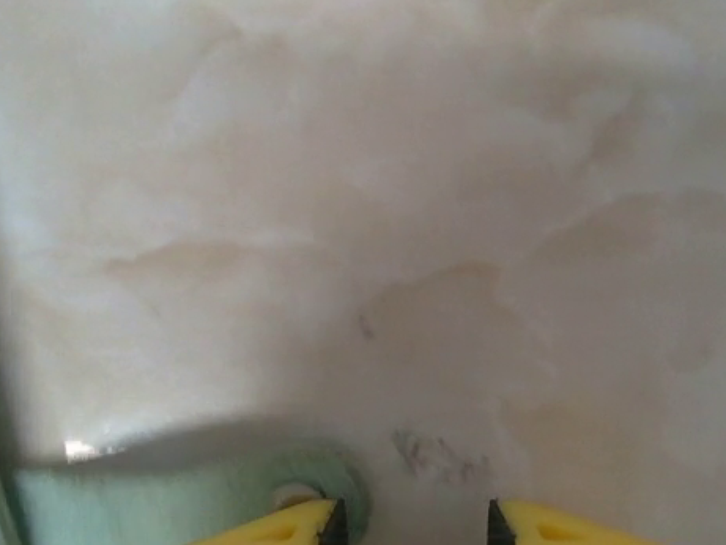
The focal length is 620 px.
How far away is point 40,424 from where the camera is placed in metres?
0.100

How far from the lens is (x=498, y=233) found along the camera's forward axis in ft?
0.287

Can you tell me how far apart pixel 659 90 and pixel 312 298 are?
0.057 metres

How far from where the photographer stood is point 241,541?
75 mm

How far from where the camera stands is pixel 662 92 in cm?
8.2

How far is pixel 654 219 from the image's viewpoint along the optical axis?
0.085m

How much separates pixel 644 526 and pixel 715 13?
0.247 feet

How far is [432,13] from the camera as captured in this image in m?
0.084

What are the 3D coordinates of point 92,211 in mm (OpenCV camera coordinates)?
(-39, -9, 94)

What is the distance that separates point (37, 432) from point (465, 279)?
7.1cm

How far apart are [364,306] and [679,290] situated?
4.6 centimetres

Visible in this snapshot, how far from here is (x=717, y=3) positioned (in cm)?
8.0

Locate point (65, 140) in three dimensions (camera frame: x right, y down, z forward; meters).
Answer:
(-0.042, -0.019, 0.093)

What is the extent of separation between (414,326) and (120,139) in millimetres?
50

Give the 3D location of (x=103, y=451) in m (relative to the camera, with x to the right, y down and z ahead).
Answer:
(-0.041, 0.028, 0.099)

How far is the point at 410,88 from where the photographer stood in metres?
0.086

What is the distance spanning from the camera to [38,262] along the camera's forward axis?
3.78 inches
